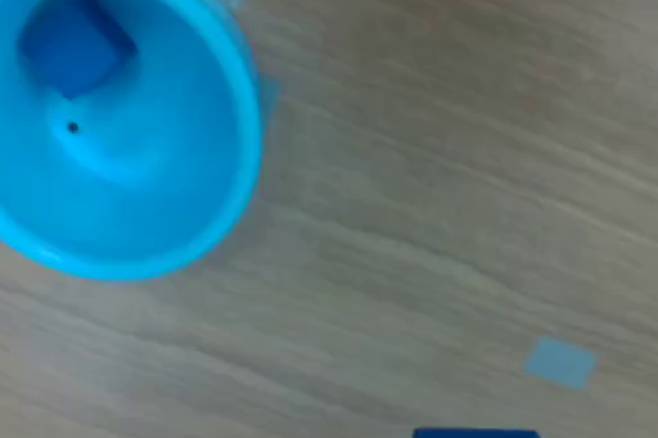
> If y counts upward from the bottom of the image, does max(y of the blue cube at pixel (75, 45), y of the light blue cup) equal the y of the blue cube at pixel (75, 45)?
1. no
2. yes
2.
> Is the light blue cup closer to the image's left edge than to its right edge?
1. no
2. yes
2.
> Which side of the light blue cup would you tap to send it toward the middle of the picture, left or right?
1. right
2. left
2.
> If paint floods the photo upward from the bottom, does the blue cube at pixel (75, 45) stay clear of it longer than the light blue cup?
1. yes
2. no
1.
